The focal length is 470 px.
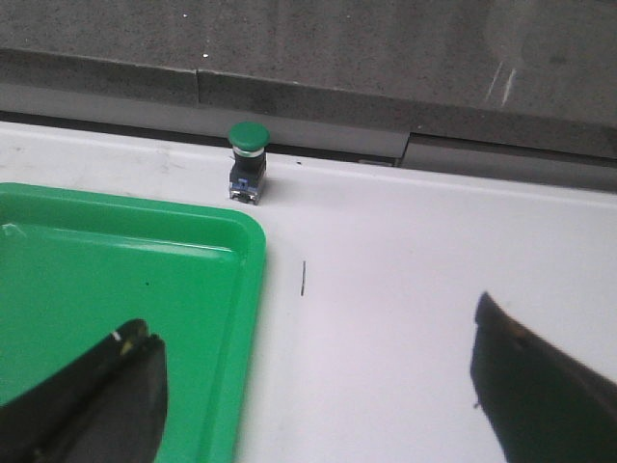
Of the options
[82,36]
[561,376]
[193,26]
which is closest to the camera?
[561,376]

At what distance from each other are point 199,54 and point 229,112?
0.208 feet

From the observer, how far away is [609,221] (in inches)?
20.71

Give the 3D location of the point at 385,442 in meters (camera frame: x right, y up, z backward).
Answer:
(0.056, -0.157, -0.338)

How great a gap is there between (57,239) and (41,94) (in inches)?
7.00

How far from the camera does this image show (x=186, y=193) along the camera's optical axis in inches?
18.84

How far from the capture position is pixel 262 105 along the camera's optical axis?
483 millimetres

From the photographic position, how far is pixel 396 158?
549 millimetres

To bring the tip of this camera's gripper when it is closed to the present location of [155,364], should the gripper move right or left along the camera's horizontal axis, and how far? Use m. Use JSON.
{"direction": "left", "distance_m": 0.038}

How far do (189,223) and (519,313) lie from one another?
0.304 meters

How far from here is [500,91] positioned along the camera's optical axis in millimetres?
503

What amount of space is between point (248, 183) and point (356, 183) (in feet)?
0.417

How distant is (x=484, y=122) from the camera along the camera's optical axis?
48.6 cm

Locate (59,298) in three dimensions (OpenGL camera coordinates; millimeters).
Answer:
(-197, -62, -382)

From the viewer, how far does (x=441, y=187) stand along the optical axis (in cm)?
53.2

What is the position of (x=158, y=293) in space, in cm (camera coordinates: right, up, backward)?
(-12.2, -6.1, -39.5)

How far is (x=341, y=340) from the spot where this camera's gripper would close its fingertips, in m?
0.281

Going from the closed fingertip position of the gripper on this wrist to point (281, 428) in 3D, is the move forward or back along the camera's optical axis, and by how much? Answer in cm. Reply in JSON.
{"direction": "forward", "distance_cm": 21.9}

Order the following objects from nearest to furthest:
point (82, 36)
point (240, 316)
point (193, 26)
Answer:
point (240, 316)
point (82, 36)
point (193, 26)

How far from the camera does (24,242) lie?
41.5 cm

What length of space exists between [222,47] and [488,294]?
35.8 centimetres

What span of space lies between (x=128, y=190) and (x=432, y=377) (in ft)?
1.078

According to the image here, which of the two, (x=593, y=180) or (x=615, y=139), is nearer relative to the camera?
(x=615, y=139)

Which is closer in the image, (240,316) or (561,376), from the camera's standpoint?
(561,376)

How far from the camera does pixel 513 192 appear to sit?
540 millimetres

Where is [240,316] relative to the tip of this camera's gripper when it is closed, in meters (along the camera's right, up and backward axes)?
(-0.052, -0.041, -0.244)

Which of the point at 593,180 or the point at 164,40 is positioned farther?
the point at 593,180
